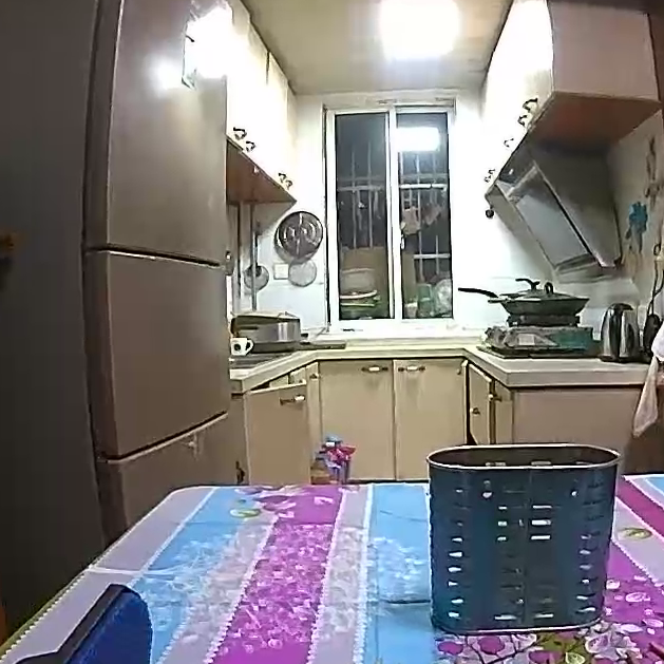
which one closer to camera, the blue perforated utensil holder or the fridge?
Between the blue perforated utensil holder and the fridge, the one closer to the camera is the blue perforated utensil holder.
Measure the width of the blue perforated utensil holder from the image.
Measured across, the blue perforated utensil holder comes to 5.6 inches.
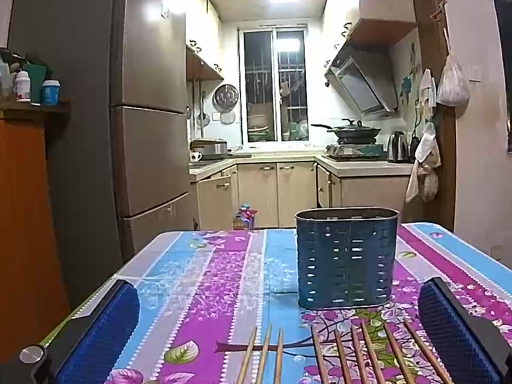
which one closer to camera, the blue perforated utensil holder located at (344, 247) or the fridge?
Between the blue perforated utensil holder located at (344, 247) and the fridge, the one closer to the camera is the blue perforated utensil holder.
